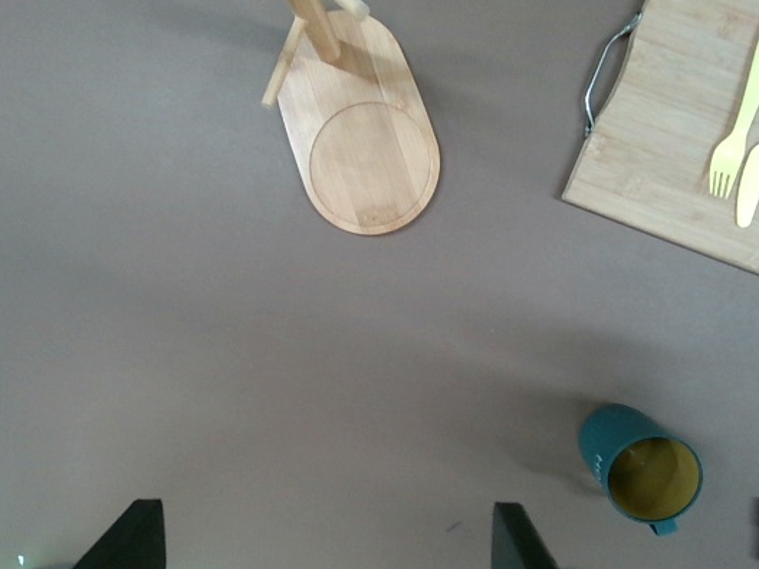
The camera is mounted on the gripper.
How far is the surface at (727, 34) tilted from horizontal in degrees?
0 deg
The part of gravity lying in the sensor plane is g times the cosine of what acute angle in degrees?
84 deg
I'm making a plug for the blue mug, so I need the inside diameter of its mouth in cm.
8 centimetres
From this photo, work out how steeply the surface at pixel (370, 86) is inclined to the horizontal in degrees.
1 deg
